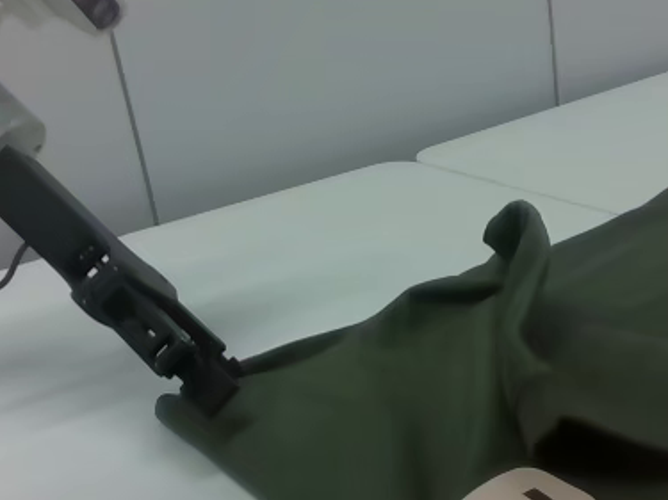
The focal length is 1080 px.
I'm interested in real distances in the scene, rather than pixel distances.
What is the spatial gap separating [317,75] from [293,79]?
0.02m

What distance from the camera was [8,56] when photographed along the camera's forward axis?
0.84 meters

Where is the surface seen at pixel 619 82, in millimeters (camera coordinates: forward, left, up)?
(1074, -280, 164)

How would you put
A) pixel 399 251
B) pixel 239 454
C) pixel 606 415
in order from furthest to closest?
1. pixel 399 251
2. pixel 239 454
3. pixel 606 415

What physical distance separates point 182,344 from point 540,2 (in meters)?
0.64

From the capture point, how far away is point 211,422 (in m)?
0.50

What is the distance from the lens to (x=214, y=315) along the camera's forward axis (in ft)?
2.14

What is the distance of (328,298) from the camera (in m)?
0.65

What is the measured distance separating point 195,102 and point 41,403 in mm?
394

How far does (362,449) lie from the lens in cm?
44.9

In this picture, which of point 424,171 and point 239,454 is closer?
point 239,454

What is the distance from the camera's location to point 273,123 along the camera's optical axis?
0.94 m

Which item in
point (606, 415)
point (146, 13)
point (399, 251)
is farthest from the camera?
point (146, 13)

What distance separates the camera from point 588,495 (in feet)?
1.27

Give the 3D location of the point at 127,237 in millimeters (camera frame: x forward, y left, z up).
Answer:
(848, 162, 10)

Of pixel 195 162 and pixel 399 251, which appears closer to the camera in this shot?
pixel 399 251

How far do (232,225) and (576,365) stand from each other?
0.41 metres

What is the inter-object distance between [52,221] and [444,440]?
0.681ft

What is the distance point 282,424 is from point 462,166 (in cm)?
44.6

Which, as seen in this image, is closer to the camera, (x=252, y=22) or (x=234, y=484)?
(x=234, y=484)

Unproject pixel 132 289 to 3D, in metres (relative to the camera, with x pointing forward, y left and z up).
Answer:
(0.498, 0.093, -0.018)

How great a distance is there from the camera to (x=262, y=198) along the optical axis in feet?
2.94

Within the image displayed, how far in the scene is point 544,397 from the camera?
412 mm
